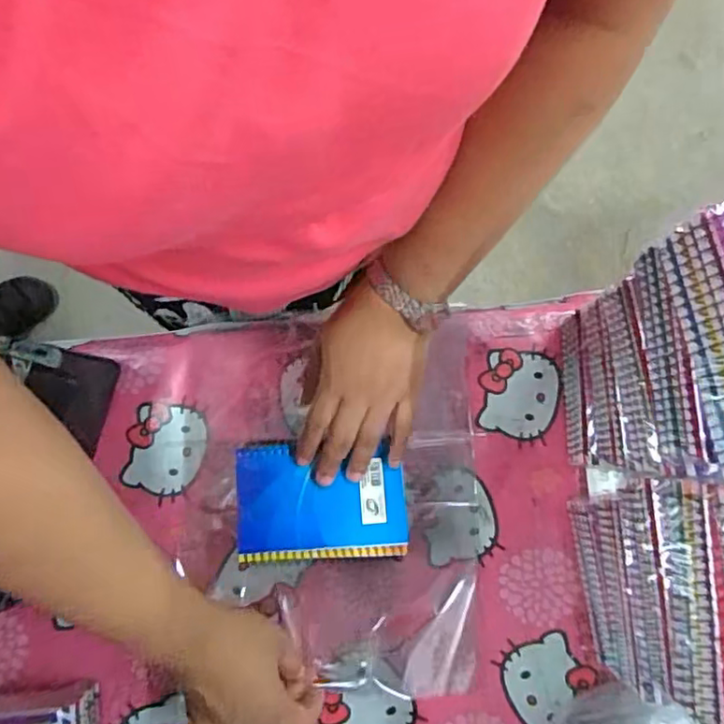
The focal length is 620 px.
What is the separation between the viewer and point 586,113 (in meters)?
0.332

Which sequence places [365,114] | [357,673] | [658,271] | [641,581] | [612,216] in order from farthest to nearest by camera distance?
[612,216] → [357,673] → [641,581] → [658,271] → [365,114]

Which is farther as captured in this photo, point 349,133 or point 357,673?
point 357,673

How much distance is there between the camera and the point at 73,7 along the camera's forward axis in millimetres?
171

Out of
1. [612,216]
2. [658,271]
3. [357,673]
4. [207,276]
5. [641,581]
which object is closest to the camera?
[207,276]

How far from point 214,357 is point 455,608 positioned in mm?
301

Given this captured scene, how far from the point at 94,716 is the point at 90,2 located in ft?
1.711

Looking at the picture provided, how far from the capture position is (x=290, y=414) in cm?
55.6

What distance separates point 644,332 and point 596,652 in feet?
0.941

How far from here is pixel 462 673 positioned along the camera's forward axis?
51.5cm

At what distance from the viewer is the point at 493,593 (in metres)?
0.529

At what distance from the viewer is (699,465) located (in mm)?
334

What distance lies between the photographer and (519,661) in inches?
20.50

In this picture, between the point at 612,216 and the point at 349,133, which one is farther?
the point at 612,216

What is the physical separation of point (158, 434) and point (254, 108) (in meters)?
0.402

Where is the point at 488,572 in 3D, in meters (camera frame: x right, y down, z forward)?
(0.108, 0.179, 0.533)

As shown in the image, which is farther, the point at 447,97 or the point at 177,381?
the point at 177,381

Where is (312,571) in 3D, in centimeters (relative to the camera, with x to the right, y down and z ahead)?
(-4.2, 17.8, 53.2)

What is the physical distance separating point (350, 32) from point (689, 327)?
0.232 metres

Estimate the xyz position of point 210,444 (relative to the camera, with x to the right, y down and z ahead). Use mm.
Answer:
(-134, 72, 549)

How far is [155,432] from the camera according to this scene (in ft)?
1.813

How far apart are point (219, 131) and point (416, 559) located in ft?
1.373

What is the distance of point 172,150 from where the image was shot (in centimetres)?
20.7
